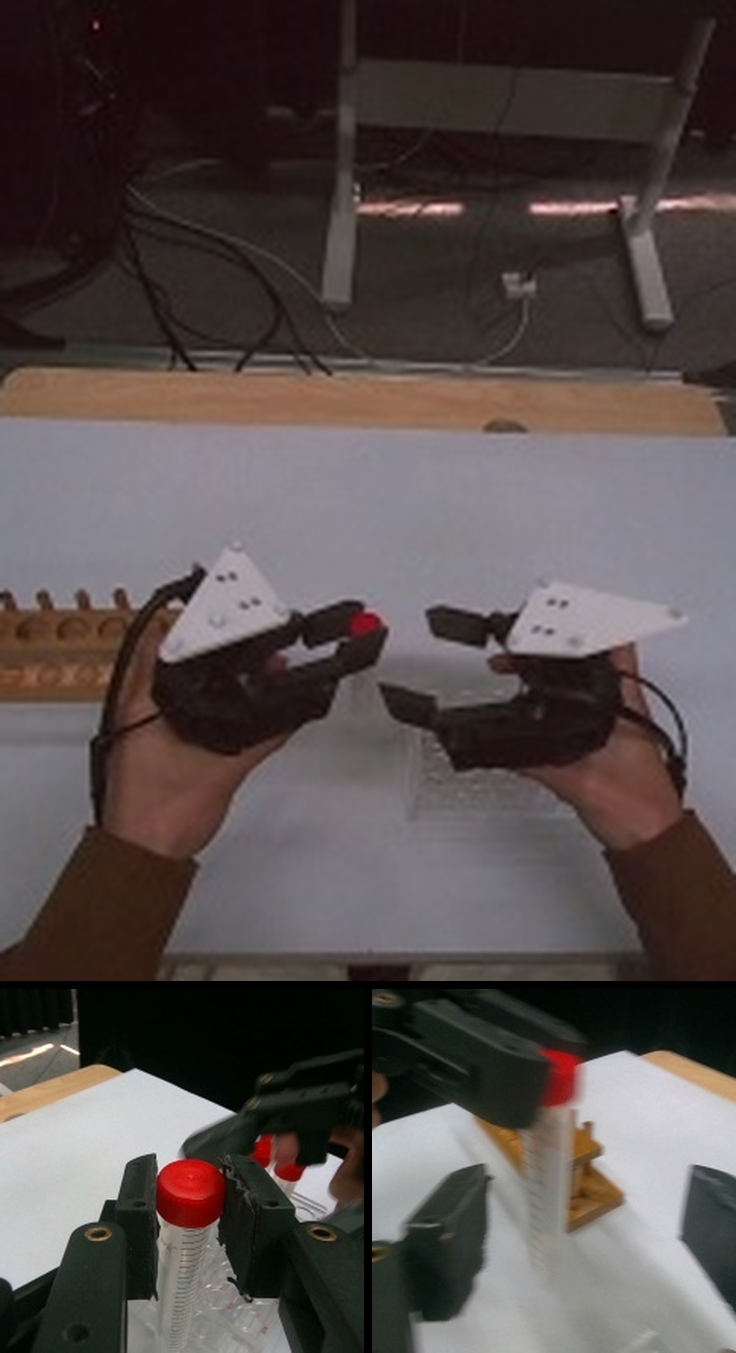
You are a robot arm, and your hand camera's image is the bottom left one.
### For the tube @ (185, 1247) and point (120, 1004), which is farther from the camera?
Point (120, 1004)

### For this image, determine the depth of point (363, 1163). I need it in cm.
Around 19.2 centimeters

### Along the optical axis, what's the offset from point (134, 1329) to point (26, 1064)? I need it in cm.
Around 163.8 centimeters

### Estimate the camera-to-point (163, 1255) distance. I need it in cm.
Around 10.2 centimeters

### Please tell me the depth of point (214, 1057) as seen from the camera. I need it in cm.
Around 117.3 centimeters

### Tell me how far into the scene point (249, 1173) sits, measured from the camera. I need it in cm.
Around 9.0 centimeters

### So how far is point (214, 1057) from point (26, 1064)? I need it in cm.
Around 129.1 centimeters

